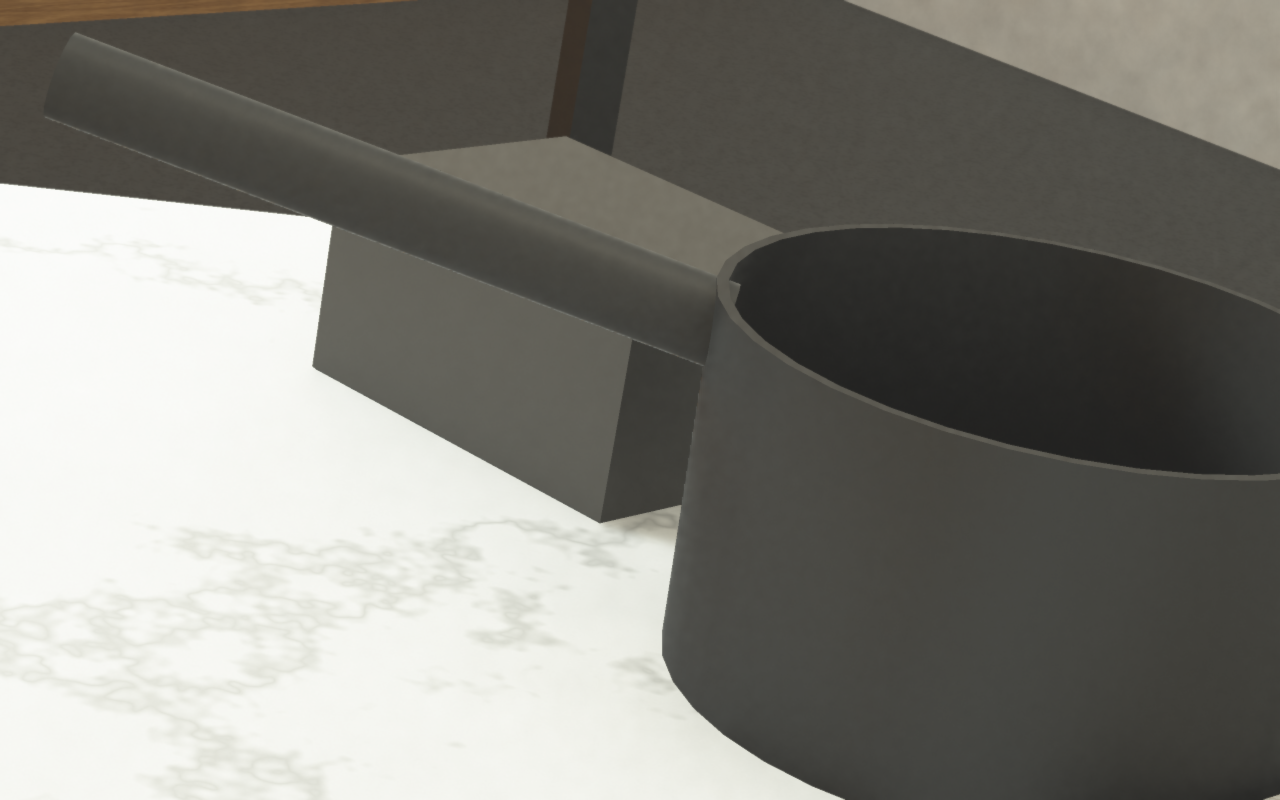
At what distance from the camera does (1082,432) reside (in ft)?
2.999

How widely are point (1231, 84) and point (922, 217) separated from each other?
648 mm

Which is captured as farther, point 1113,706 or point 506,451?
point 506,451

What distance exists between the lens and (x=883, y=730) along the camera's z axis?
777mm

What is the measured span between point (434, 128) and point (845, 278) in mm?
2703

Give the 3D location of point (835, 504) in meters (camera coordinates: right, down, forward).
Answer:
(0.044, 0.024, 0.770)

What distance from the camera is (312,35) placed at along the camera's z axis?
12.587 ft

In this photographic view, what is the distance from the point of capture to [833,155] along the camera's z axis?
372.8cm

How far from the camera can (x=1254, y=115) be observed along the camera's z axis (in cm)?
401.2

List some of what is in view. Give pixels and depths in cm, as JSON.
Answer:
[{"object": "pot", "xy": [865, 518], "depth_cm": 76.5}]

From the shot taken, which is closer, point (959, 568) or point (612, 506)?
point (959, 568)

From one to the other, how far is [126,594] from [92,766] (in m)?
0.092

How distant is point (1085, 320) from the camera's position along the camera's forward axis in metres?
0.906

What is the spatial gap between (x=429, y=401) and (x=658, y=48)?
122.58 inches

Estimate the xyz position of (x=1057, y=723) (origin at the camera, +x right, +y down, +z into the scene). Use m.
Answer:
(0.094, 0.073, 0.768)

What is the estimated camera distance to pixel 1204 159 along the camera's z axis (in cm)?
398.2

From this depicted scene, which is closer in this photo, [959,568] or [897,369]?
[959,568]

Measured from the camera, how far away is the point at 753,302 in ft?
2.824
